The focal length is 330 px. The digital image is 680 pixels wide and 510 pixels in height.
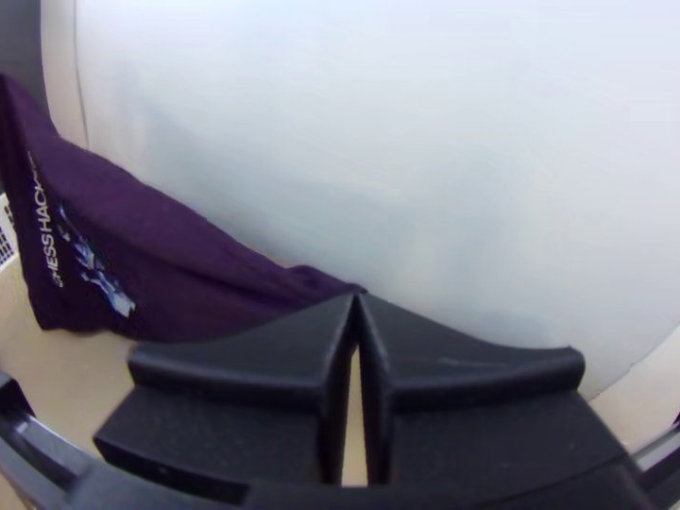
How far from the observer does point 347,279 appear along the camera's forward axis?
0.689 meters

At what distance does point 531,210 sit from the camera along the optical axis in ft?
1.427

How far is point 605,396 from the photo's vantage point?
0.607 metres

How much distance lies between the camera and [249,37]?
0.442 meters

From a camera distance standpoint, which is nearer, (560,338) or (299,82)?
(299,82)

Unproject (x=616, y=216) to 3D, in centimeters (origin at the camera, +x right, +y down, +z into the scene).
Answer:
(43.4, -4.5, 37.2)

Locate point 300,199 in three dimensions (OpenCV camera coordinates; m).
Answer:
(-0.075, -0.104, 0.610)

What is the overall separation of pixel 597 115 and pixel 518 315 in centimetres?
40.6

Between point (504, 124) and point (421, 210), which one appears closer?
point (504, 124)

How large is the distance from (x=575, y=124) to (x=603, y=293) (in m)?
0.335

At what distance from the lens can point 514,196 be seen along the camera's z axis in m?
0.436

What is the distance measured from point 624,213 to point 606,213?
0.116 ft

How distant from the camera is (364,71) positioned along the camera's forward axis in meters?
0.414

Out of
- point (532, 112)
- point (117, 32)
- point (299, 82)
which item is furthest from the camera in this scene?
point (117, 32)

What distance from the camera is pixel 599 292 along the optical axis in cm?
46.1

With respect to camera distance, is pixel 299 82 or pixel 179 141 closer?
pixel 299 82

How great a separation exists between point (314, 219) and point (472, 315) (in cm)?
37.4

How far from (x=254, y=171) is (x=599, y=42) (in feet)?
2.080

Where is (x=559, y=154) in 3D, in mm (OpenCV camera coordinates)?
(310, -134, 365)

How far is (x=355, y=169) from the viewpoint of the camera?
522mm

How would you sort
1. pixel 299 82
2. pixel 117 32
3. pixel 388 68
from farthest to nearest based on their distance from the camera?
pixel 117 32
pixel 299 82
pixel 388 68

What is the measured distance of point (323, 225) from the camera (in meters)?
0.626

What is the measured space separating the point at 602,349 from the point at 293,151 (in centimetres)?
78.6
